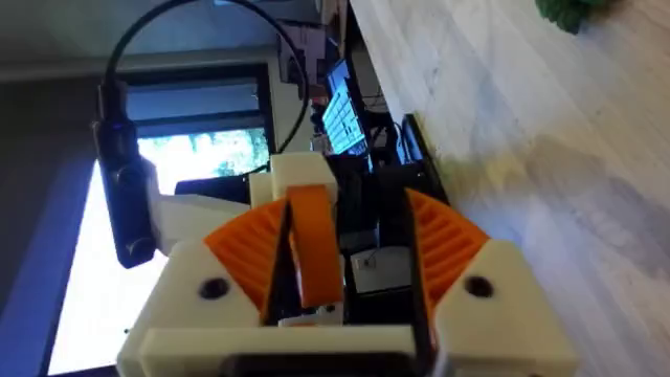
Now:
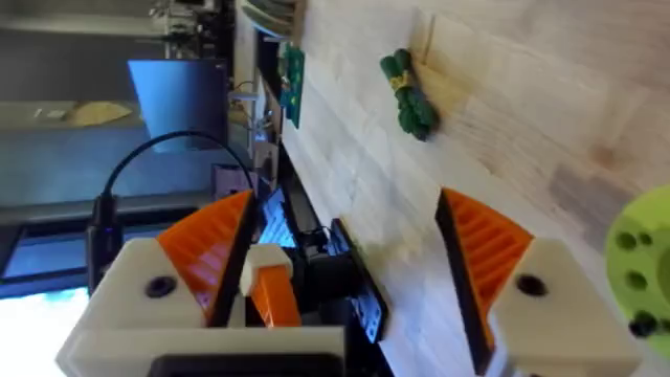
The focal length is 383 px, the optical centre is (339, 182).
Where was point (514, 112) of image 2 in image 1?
out of view
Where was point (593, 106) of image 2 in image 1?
out of view
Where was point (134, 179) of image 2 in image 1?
[200, 30]
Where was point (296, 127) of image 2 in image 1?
out of view
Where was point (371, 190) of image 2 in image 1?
[462, 89]
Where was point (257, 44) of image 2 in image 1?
out of view
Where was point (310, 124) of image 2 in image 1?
out of view
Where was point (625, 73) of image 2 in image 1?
out of view
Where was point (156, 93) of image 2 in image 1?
out of view
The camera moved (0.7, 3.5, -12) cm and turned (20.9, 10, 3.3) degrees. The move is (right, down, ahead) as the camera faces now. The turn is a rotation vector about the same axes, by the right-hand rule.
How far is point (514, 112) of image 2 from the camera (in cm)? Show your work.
In image 1: out of view, so can't triangulate
Depth ≈ 26.7 cm
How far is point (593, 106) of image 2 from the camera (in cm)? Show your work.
In image 1: out of view, so can't triangulate
Depth ≈ 21.4 cm
